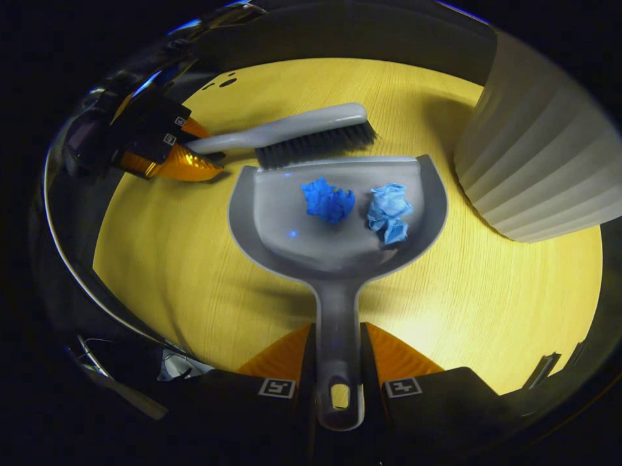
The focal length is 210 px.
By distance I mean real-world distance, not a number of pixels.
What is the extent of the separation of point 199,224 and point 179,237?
4.2 centimetres

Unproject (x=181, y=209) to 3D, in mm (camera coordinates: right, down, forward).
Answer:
(-190, -40, 259)

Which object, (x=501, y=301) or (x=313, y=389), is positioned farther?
(x=501, y=301)

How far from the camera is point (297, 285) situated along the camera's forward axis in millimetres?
196

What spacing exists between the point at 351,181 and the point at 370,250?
0.249 ft

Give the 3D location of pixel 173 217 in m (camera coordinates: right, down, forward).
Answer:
(-0.207, -0.027, 0.259)

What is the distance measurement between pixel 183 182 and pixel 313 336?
308 mm

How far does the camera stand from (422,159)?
16.4cm

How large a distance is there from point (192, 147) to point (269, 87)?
277 millimetres

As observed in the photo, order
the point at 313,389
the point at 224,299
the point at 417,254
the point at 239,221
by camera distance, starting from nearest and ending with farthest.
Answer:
the point at 313,389, the point at 417,254, the point at 239,221, the point at 224,299

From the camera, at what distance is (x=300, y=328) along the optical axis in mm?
123

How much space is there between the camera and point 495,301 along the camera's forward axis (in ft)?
0.469

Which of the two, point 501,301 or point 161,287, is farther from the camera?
point 161,287

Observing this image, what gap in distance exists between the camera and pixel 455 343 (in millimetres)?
142

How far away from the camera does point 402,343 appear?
9.5cm

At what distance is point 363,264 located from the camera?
0.530ft

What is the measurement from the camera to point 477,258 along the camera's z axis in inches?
6.39

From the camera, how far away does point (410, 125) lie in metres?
0.227

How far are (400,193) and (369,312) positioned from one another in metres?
0.127

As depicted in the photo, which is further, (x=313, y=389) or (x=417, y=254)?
(x=417, y=254)

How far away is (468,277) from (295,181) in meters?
0.208

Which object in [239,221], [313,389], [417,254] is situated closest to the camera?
[313,389]

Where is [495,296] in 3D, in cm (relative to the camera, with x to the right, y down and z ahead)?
(19.5, 7.7, 14.5)
